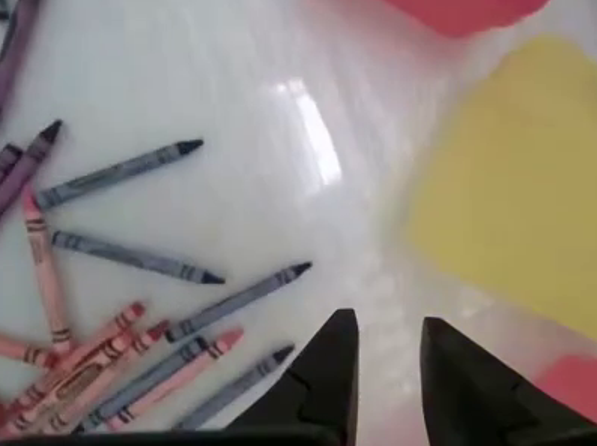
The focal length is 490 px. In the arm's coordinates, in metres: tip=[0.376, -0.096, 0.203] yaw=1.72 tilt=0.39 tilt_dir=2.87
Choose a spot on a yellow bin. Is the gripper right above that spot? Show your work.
Yellow bin: pixel (596, 209)
Spot straight below the gripper: (310, 286)
Gap right in the picture ~ 0.182 m
Gap up in the picture ~ 0.046 m
Picture right, in the arm's axes = (cos(yaw), sin(yaw)) = (cos(1.72), sin(1.72)) = (-0.149, 0.989)
Picture up, in the arm's axes = (-sin(yaw), cos(yaw)) = (-0.989, -0.149)
Move = gap right * picture right + gap up * picture up = 0.182 * (-0.149, 0.989) + 0.046 * (-0.989, -0.149) = (-0.073, 0.173) m
New position = tip + move = (0.376, -0.096) + (-0.073, 0.173) = (0.303, 0.077) m
Distance to move = sqrt((-0.073)**2 + 0.173**2) = 0.188 m
Lined up (within 0.02 m)? 0.188 >= 0.02, so no
